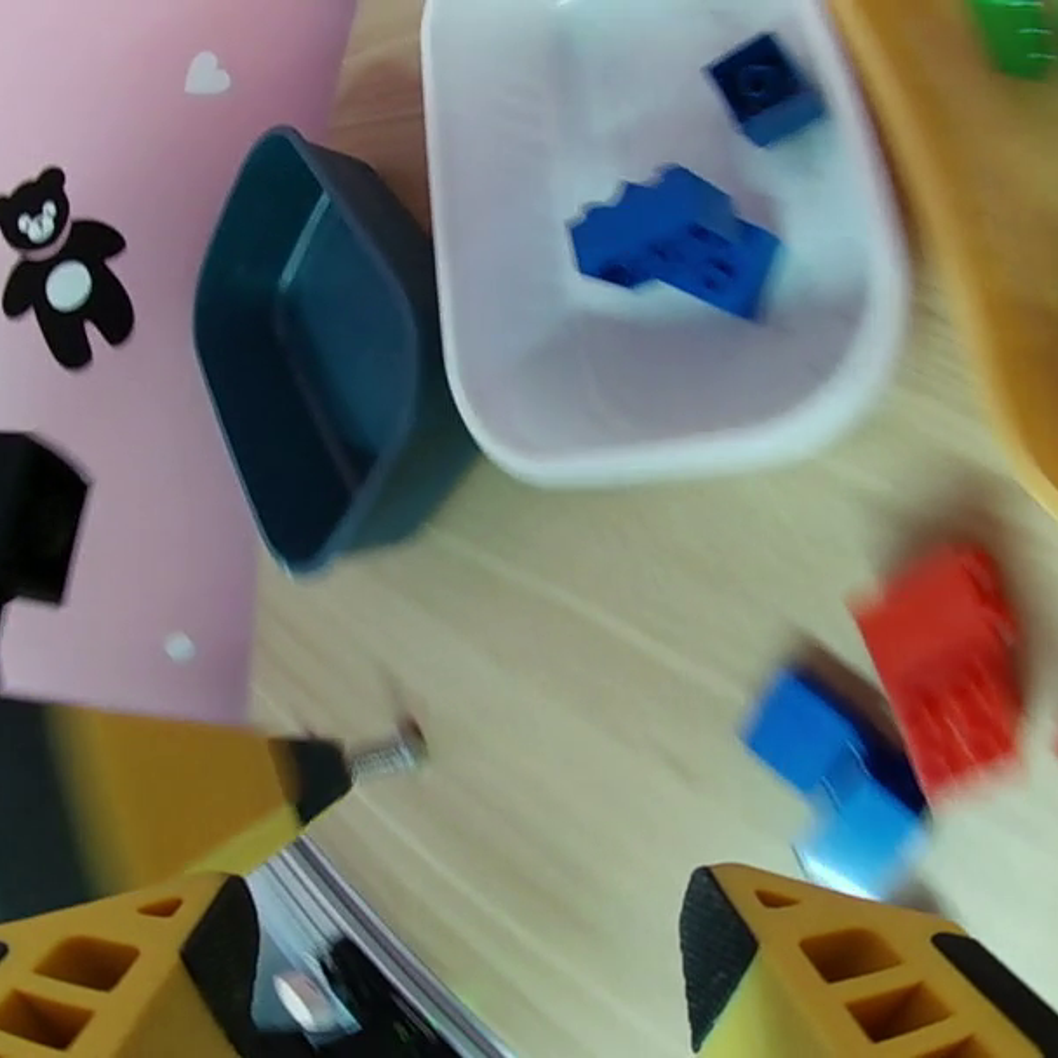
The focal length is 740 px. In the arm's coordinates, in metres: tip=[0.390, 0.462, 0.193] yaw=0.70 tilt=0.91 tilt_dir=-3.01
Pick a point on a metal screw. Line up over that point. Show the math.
Metal screw: at (402, 750)
Going straight down, the gripper lands at: (871, 676)
Offset right in the picture: about -0.243 m
Offset up in the picture: about -0.073 m
Picture right, in the arm's axes = (cos(yaw), sin(yaw)) = (cos(0.70), sin(0.70)) = (0.765, 0.644)
Picture up, in the arm's axes = (-sin(yaw), cos(yaw)) = (-0.644, 0.765)
Move = offset right * picture right + offset up * picture up = -0.243 * (0.765, 0.644) + (-0.073) * (-0.644, 0.765) = (-0.139, -0.212) m
Goal = tip + move = (0.390, 0.462) + (-0.139, -0.212) = (0.251, 0.250) m
Length of the move = sqrt((-0.139)^2 + (-0.212)^2) = 0.254 m
Lined up before moving (within 0.02 m)? 0.254 >= 0.02, so no
